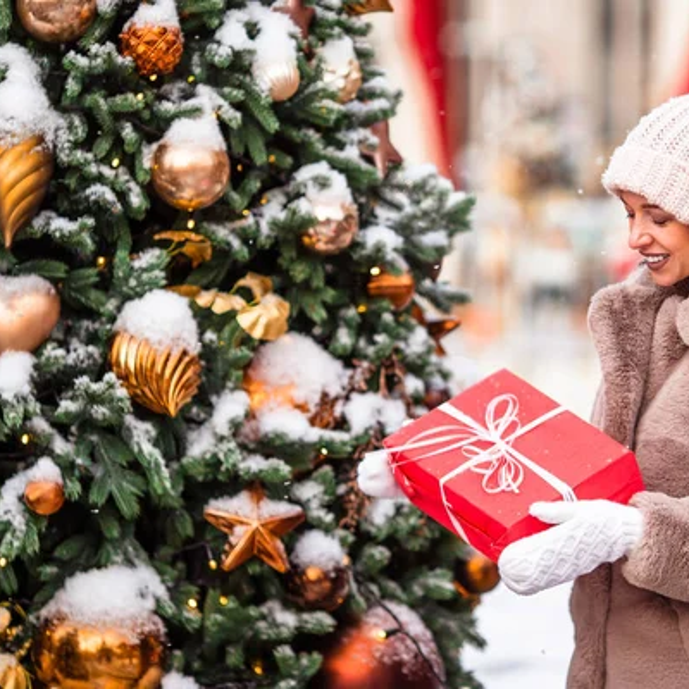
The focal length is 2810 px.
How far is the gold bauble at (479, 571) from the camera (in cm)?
535.8
